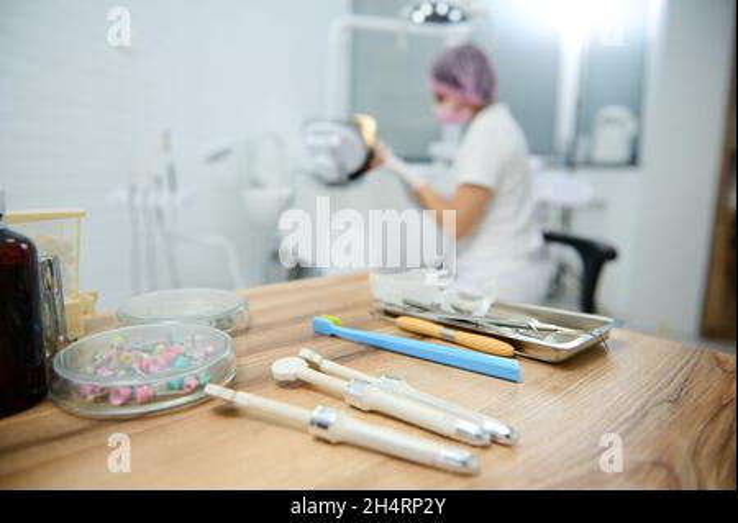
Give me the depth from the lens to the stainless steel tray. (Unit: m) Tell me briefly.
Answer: Estimated at 0.468 meters.
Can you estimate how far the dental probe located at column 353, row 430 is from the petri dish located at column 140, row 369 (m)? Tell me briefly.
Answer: ~0.143 meters
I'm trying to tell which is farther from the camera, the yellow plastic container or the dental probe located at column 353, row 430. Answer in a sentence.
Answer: I think the yellow plastic container.
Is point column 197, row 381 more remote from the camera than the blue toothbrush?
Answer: No
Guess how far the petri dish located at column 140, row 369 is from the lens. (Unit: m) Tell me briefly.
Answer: Looks like 0.408 meters.
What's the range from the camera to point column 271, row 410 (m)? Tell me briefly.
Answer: 0.377 meters or so.
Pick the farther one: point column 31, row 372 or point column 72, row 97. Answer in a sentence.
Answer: The farther one is point column 72, row 97.
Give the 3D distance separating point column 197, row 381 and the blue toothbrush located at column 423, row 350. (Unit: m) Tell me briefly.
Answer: ~0.153 meters
